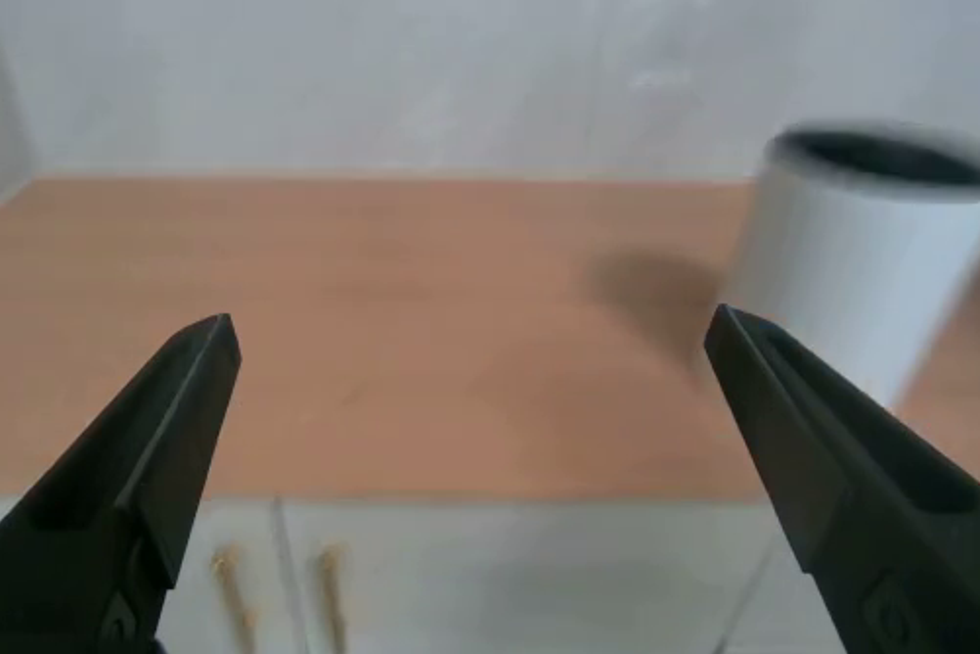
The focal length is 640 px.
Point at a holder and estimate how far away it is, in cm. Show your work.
Position in the image: (863, 247)
Endpoints: (762, 171), (962, 290)
Apparent size = √((962 − 762)² + (290 − 171)²) = 233 px
True size ≈ 15.3 cm
Depth = focal length × true size ÷ apparent size = 640 × 15.3 ÷ 233 = 42.0 cm
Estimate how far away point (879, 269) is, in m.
0.41
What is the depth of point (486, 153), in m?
0.93
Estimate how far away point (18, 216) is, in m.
0.80
